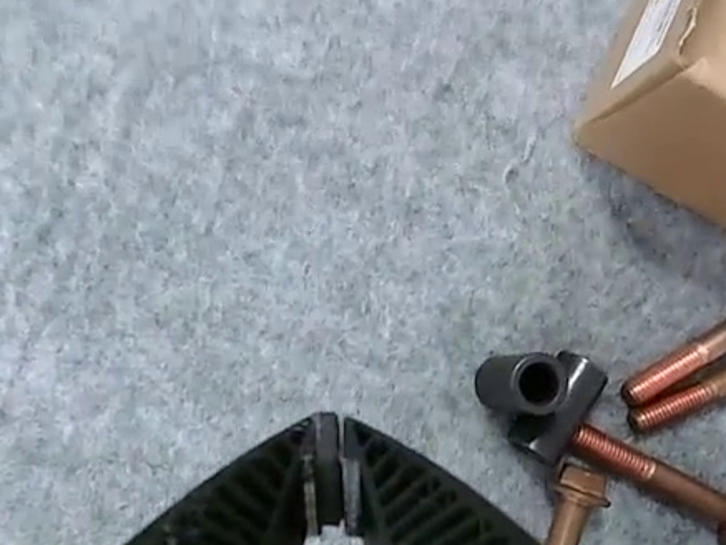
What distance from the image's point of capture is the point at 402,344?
0.225 meters

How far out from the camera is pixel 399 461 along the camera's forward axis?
0.118 m

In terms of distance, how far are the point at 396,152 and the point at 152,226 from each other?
0.076m

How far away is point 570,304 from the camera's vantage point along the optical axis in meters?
0.238

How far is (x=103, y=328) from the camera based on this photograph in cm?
21.4

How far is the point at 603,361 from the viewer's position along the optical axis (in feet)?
0.776

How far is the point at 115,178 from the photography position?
0.221m

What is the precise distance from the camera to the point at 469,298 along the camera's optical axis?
0.230 meters

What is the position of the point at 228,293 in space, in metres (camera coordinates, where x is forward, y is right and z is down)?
(0.220, -0.039, 0.006)

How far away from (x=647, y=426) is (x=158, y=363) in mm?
149

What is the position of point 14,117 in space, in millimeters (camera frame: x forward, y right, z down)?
(219, -99, -44)

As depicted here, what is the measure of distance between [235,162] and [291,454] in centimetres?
12.4

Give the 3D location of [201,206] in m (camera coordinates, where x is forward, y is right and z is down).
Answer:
(0.222, -0.047, -0.019)

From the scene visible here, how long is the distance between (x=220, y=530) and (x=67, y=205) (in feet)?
0.473

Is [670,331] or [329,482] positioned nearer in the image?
[329,482]

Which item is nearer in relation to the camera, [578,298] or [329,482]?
[329,482]

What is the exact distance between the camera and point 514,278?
0.234 metres

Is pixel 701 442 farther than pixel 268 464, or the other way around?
pixel 701 442

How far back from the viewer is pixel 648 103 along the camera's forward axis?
0.198m

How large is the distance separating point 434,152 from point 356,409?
0.268ft

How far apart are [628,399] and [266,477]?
0.503ft
